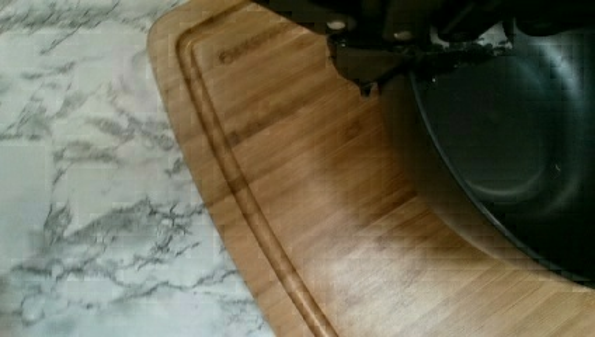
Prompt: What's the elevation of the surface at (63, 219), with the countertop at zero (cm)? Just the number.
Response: 0.0

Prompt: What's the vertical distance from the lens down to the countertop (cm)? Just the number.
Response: 24.4

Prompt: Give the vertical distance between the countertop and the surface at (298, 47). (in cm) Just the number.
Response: 1.8

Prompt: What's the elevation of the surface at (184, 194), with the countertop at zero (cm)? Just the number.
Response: 0.0

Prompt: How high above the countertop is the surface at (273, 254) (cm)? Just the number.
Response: 1.6

